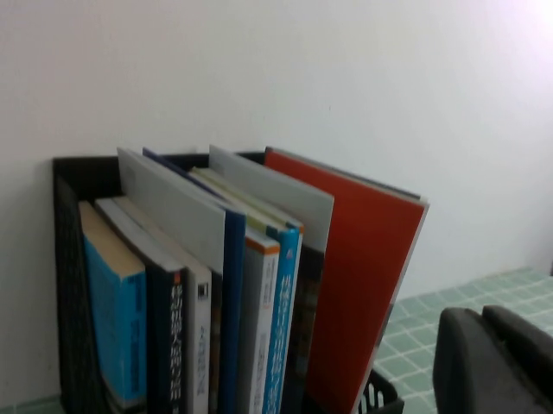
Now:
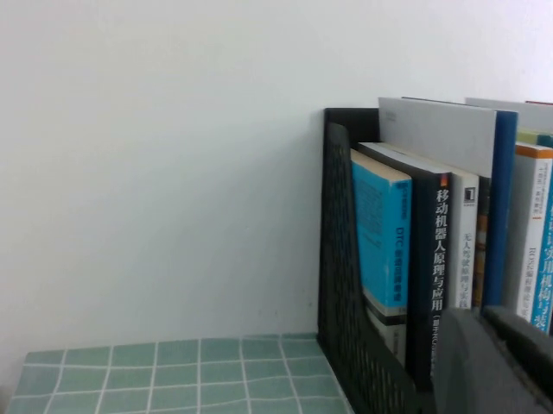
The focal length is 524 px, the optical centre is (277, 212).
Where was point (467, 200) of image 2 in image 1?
[201, 295]
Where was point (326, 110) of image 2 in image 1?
[54, 161]
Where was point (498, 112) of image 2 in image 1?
[227, 212]
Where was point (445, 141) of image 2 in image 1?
[181, 221]
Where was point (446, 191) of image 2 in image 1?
[180, 287]
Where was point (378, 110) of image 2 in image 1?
[117, 160]
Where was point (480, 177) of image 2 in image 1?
[213, 273]
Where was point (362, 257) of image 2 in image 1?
[99, 339]
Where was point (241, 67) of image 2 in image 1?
out of view
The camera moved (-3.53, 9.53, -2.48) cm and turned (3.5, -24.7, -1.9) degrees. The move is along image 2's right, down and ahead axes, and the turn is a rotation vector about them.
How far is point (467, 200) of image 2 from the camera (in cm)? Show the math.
Same point in image 1: (201, 295)
Lens distortion: small
Without the rotation = (201, 295) rotated by (-3.5, 24.7, 1.9) degrees = (429, 333)
Shift in y = 333 - 200 = 133 px
Pixels from centre = 333 - 212 = 121 px
Depth = (focal length × move down - pixels from centre × move ahead) / shift = (524 × 9.53 - 121 × (-2.48)) / 133 = (4993.72 - (-300.08)) / 133 = 5293.8 / 133 = 39.8 cm
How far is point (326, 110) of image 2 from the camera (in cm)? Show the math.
Same point in image 1: (54, 161)
Lens distortion: small
Without the rotation = (54, 161) rotated by (-3.5, 24.7, 1.9) degrees = (294, 193)
Shift in y = 193 - 110 = 83 px
Pixels from centre = 193 - 212 = -19 px
Depth = (focal length × move down - pixels from centre × move ahead) / shift = (524 × 9.53 - (-19) × (-2.48)) / 83 = (4993.72 - 47.12) / 83 = 4946.6 / 83 = 59.6 cm
